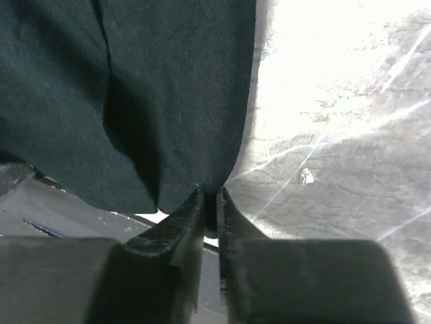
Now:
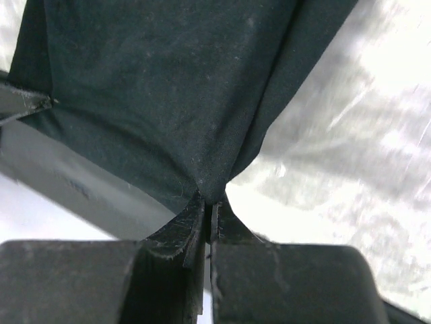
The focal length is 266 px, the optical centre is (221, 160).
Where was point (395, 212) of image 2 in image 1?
out of view
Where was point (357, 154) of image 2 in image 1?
out of view
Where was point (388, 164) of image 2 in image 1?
out of view
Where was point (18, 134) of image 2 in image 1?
out of view
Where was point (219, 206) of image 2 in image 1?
on the gripper
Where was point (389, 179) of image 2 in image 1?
out of view
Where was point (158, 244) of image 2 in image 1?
on the gripper
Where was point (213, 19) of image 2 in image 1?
out of view
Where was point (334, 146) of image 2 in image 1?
[406, 119]
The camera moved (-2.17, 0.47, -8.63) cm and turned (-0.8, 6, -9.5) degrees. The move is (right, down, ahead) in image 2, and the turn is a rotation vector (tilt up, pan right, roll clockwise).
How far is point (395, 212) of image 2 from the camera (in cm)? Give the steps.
In image 1: out of view, so can't triangulate
Depth by eye ≈ 19.3 cm
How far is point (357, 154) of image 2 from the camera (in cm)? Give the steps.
In image 1: out of view, so can't triangulate
Depth by eye ≈ 18.6 cm
